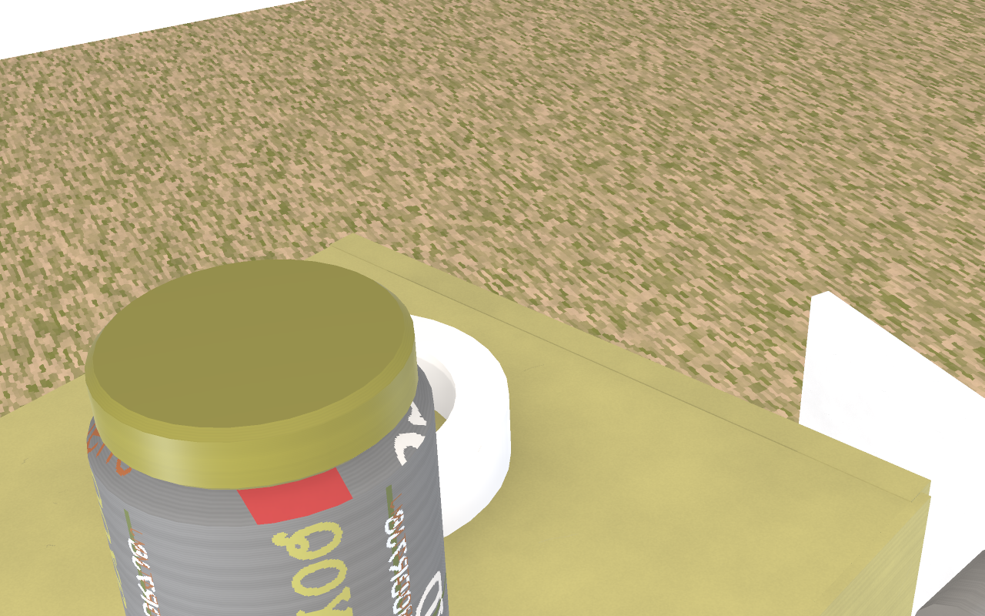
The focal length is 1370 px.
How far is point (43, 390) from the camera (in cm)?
307.8
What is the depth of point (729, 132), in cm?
412.2
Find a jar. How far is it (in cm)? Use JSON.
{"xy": [267, 447], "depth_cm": 25.9}
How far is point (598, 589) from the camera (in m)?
0.413
